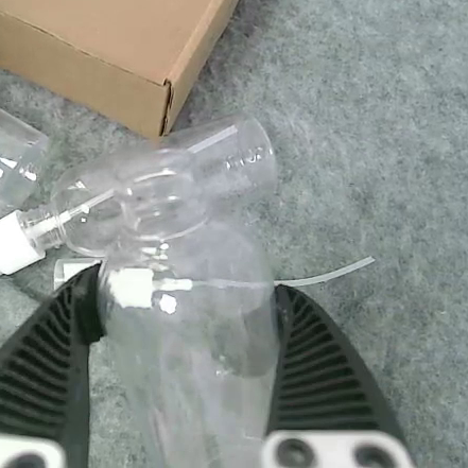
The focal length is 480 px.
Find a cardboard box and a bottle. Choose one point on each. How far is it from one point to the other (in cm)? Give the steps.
Cardboard box: pixel (117, 35), depth ≈ 25.5 cm
Bottle: pixel (186, 288), depth ≈ 12.3 cm
Difference across the image ≈ 12.1 cm
Depth difference = 25.5 - 12.3 = 13.2 cm
Straight-line distance = sqrt(difference across the image^2 + depth difference^2) = sqrt(12.1^2 + 13.2^2) = 17.9 cm
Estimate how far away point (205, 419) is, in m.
0.126
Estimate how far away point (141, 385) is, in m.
0.133
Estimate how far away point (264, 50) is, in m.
0.265
